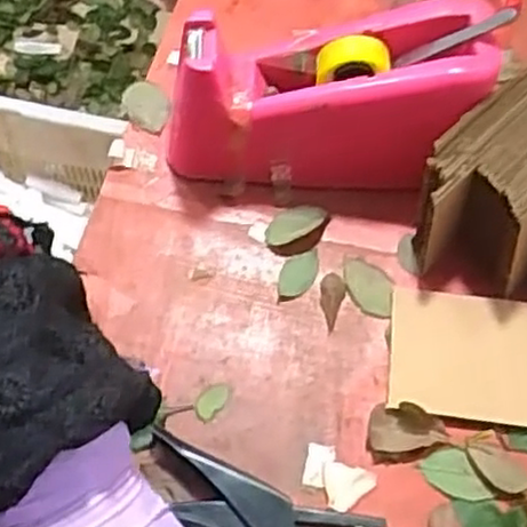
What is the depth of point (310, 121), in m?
0.476
